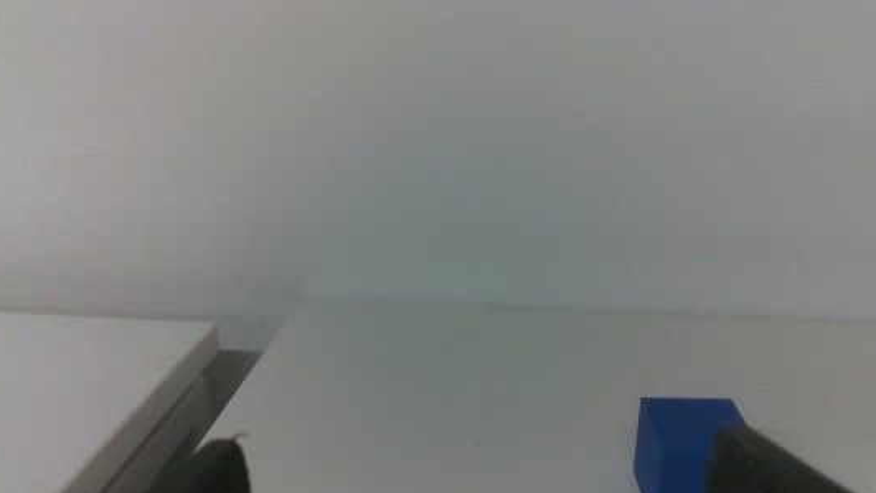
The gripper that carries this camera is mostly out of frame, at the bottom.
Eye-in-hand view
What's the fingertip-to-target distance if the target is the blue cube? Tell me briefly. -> My estimate: 30.9cm.
